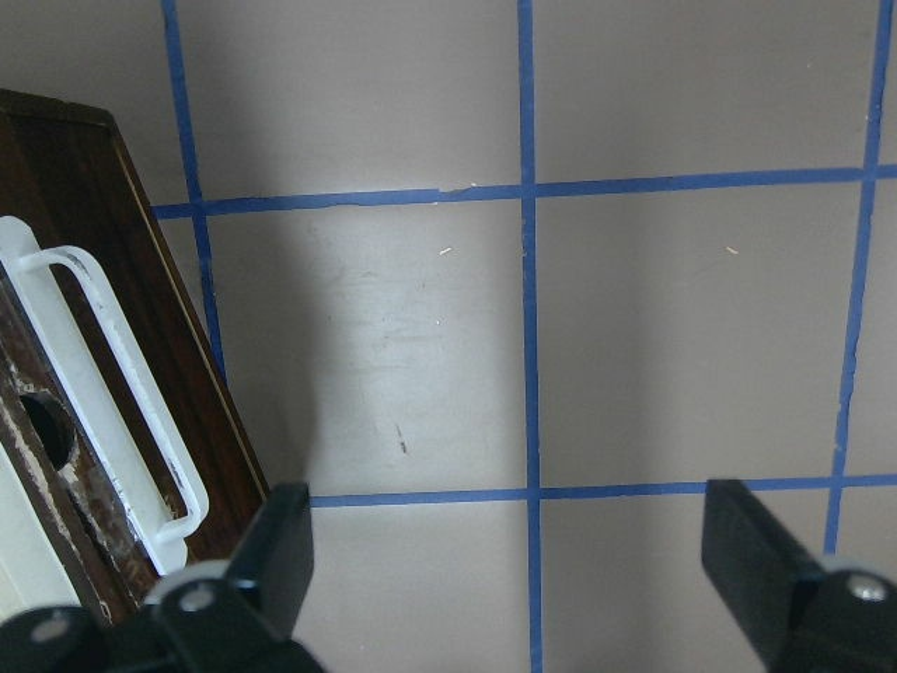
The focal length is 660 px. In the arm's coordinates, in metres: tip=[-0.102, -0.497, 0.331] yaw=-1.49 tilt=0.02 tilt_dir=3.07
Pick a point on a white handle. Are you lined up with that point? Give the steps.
White handle: pixel (25, 262)
Where the gripper would land: (486, 285)
Error right in the image ≈ -0.223 m
Error up in the image ≈ 0.040 m
Image right, in the arm's axes = (cos(yaw), sin(yaw)) = (cos(-1.49), sin(-1.49)) = (0.081, -0.997)
Image up, in the arm's axes = (-sin(yaw), cos(yaw)) = (0.997, 0.081)
Move = error right × image right + error up × image up = -0.223 × (0.081, -0.997) + 0.040 × (0.997, 0.081) = (0.022, 0.226) m
Target = tip + move = (-0.102, -0.497) + (0.022, 0.226) = (-0.080, -0.271) m
Length of the move = √(0.022² + 0.226²) = 0.227 m
Lined up (within 0.02 m)? 0.227 ≥ 0.02, so no
